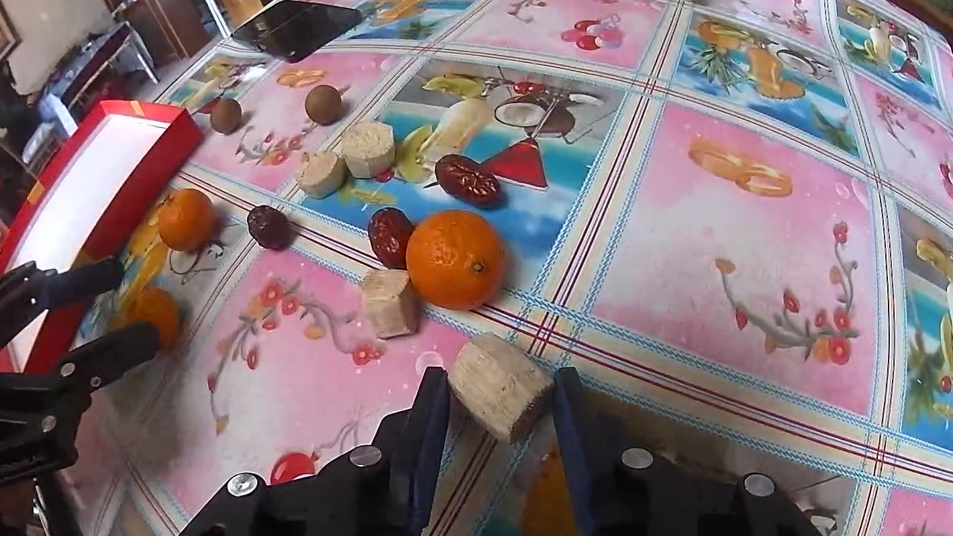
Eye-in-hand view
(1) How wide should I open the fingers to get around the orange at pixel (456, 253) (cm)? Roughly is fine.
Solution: Somewhere near 3 cm.
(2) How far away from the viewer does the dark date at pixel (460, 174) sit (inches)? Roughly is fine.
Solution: The depth is 6 in.
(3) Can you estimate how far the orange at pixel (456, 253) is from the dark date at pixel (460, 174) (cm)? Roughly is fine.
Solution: That's roughly 5 cm.
